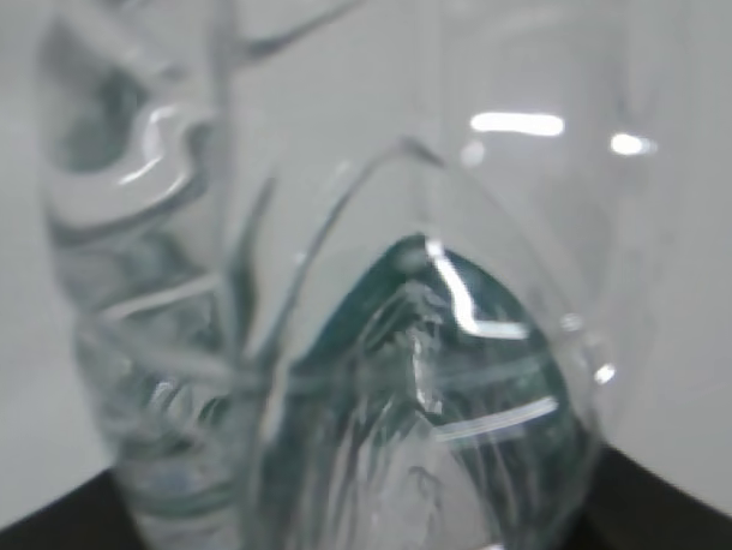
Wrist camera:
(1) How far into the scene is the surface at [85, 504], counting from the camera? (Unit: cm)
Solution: ~7.1cm
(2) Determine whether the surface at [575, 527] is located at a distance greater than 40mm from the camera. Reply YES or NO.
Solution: YES
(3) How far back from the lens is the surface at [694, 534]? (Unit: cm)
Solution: ~6.1cm
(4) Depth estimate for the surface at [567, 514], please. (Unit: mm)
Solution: ~68mm
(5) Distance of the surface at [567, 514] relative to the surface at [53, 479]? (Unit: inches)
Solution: ~8.8in
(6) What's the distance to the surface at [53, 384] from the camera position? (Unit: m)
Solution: ~0.224m
